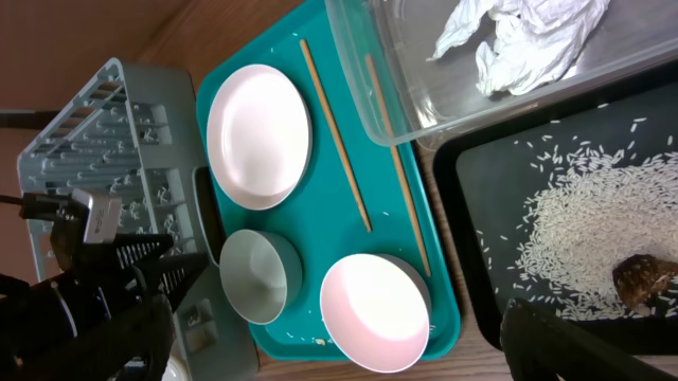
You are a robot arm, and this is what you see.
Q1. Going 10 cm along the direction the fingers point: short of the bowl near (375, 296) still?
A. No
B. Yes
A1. B.

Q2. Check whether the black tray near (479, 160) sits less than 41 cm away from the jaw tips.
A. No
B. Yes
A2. B.

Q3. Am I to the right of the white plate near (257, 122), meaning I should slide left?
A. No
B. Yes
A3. B.

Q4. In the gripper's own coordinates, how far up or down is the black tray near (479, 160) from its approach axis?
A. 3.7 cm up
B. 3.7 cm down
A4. B.

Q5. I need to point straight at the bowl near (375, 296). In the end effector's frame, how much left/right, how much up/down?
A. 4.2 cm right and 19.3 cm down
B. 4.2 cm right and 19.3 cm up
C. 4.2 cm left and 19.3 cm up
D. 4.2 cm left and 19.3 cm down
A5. A.

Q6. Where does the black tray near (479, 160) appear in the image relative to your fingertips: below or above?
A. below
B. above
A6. B.

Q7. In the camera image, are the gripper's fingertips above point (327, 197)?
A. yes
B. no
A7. B.

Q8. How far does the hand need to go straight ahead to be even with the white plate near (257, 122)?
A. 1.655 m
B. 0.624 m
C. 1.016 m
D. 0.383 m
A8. D.

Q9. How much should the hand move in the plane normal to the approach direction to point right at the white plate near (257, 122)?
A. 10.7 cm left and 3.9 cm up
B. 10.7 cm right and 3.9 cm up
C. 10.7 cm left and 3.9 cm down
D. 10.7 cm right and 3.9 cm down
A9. C.

